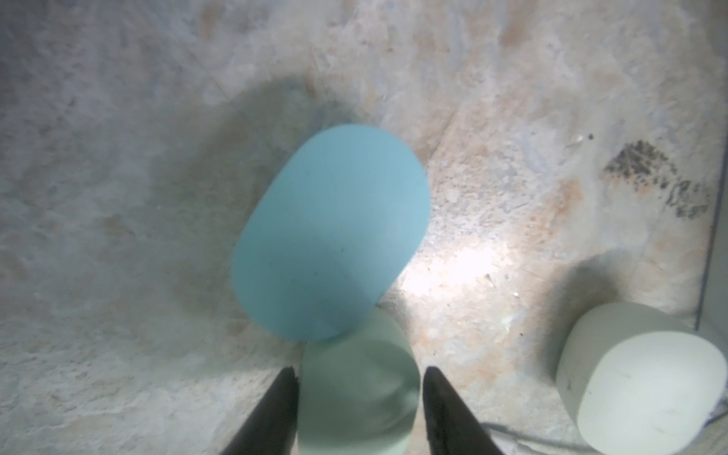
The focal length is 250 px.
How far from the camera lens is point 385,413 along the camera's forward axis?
81 mm

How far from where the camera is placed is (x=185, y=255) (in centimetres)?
8.8

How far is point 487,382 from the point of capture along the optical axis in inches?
4.82

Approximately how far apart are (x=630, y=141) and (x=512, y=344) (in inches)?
3.48

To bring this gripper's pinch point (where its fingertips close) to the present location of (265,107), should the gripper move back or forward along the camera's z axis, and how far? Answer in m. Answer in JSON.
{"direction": "back", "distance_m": 0.018}

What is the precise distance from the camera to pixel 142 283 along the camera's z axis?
8.9 centimetres

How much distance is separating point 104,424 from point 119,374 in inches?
0.98

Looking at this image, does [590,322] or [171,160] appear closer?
[171,160]

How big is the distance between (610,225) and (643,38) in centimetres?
6.1

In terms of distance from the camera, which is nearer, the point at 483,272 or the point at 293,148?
the point at 293,148

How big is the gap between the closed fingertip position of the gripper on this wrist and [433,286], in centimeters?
4.3

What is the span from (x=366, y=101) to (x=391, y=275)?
51 mm

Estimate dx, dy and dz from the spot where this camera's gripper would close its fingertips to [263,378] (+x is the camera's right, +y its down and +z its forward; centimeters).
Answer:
(-4.0, 0.7, 1.2)

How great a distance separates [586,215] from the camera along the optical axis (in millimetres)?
101

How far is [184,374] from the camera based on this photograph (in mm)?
101

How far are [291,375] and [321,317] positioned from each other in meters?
0.031

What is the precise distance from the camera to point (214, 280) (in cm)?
9.2

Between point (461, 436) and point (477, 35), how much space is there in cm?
10.6

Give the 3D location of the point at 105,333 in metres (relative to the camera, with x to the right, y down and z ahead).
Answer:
(-0.092, 0.034, 0.092)

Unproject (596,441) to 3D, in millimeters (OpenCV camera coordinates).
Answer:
(99, 81, 106)

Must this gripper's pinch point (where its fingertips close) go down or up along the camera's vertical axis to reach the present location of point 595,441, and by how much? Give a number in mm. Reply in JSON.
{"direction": "down", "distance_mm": 31}

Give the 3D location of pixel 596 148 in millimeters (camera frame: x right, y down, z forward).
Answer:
(87, -29, 94)

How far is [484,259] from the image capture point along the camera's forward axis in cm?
10.2

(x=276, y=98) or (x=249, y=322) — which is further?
(x=249, y=322)

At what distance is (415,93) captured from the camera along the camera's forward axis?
81 mm
